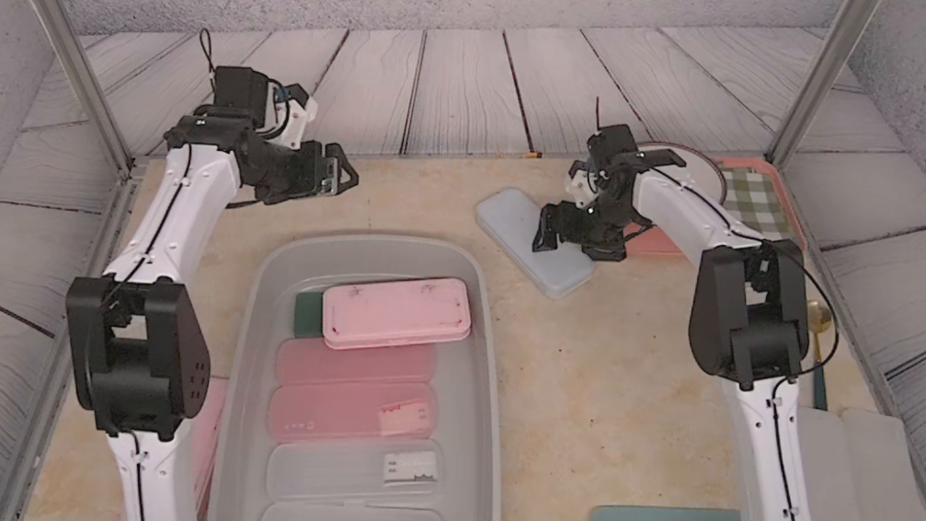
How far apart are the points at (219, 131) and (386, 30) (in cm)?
46.1
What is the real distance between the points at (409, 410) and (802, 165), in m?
0.814
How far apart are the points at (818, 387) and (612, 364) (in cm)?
27.3
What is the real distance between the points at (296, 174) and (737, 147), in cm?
84.7
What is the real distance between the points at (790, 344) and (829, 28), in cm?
64.3
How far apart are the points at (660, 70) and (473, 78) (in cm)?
30.9
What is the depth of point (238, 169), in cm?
69.4
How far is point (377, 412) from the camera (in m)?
0.912
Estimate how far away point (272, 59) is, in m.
1.114
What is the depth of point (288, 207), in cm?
117.3
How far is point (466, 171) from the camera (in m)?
1.223
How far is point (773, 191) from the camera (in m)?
1.170
